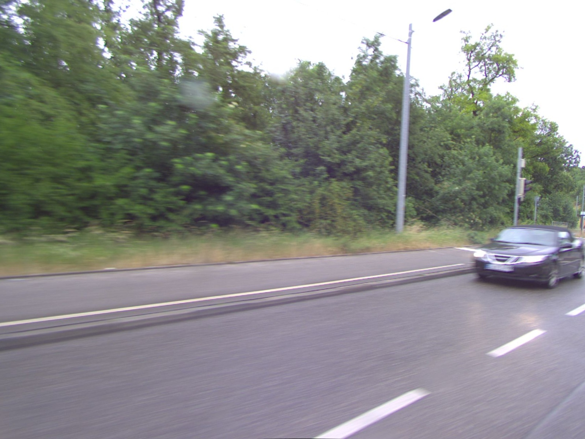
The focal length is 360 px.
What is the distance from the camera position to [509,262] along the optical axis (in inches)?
342

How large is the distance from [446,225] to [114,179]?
16.2m

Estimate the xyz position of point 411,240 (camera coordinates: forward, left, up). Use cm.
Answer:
(1410, -473, -78)

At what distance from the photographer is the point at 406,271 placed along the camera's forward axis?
9104 mm

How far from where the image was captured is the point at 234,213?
1111 centimetres

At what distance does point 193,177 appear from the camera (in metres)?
10.6

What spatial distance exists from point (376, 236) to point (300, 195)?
349 centimetres

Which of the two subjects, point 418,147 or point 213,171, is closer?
point 213,171

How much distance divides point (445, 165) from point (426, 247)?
1478 centimetres

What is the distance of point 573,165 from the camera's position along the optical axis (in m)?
58.7

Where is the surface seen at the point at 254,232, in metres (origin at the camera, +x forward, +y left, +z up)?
(10.19, 1.07, -0.36)

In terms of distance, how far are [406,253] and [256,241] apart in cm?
538

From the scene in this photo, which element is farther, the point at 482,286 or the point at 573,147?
the point at 573,147

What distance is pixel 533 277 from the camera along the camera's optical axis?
29.1 ft

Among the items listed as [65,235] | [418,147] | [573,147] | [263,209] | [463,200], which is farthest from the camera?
[573,147]

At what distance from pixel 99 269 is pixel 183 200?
4.01 metres

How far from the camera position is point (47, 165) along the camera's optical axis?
8.60 m

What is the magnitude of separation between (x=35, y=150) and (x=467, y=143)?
75.1 ft

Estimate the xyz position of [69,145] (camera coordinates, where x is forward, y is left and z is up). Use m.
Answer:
(9.28, 5.61, 1.78)

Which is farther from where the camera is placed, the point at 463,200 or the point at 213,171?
the point at 463,200

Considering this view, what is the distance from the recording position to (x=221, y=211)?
1045cm

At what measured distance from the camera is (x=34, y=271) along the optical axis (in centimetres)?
684

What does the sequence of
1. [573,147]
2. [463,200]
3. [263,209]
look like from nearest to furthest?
[263,209] → [463,200] → [573,147]
